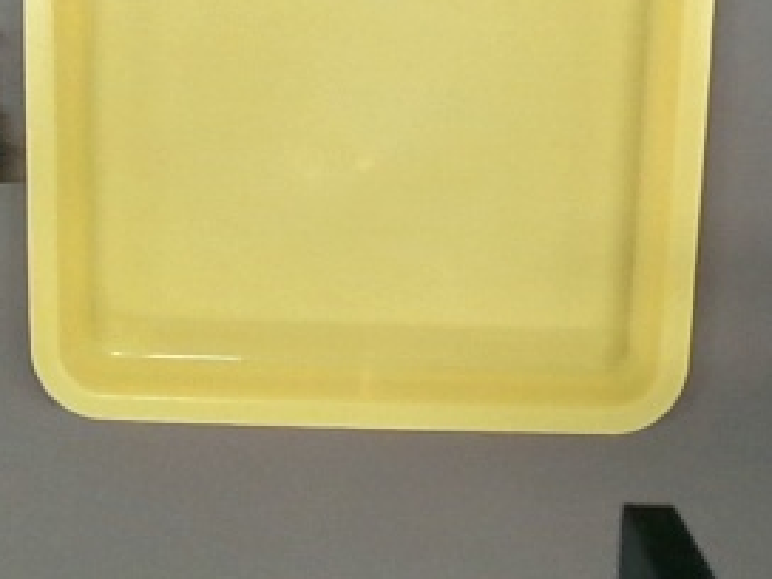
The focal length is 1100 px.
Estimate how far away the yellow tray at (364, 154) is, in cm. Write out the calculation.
Real span ≈ 33.3 cm
Edge pixels: (30, 154), (699, 171)
Apparent span = √((699 - 30)² + (171 - 154)²) = 669 px
Depth = focal length × real span / apparent span = 1100 × 33.3 / 669 = 54.8 cm
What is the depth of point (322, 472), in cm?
59.4
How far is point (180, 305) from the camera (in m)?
0.582
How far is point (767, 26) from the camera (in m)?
0.558
